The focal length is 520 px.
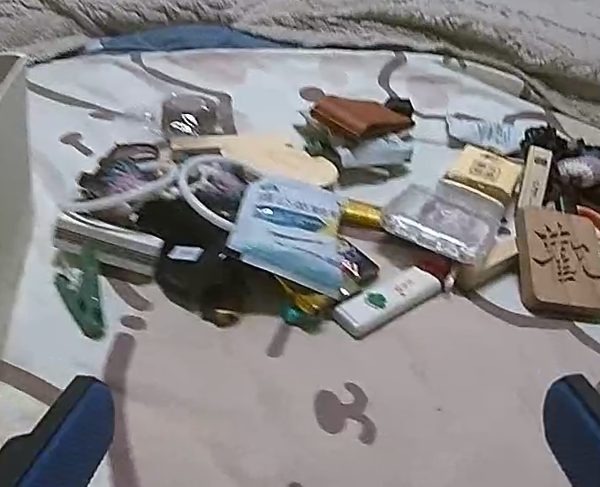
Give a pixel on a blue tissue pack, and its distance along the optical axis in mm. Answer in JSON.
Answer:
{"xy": [289, 230], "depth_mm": 301}

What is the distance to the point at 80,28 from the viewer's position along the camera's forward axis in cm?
53.7

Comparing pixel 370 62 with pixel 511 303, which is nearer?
pixel 511 303

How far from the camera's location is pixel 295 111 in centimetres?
47.1

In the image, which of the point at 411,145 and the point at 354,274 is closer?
the point at 354,274

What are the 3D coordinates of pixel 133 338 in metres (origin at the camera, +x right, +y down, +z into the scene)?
(-0.087, 0.050, 0.259)

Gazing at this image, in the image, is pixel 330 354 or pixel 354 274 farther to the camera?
pixel 354 274

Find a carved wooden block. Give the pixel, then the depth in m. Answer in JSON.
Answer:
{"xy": [561, 263], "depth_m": 0.313}

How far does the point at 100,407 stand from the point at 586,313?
0.31 meters

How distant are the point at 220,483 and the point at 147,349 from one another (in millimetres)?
83

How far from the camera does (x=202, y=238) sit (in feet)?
0.96

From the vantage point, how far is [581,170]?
388mm

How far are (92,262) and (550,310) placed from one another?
281 millimetres

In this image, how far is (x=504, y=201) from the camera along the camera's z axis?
363 mm

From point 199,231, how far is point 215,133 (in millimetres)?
150

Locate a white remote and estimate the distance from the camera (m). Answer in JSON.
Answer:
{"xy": [389, 301], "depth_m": 0.292}

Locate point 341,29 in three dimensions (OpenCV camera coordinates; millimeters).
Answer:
(48, -252, 572)

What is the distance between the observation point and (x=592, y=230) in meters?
0.33

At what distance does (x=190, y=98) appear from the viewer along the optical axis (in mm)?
426

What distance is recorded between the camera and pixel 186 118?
40.7 centimetres
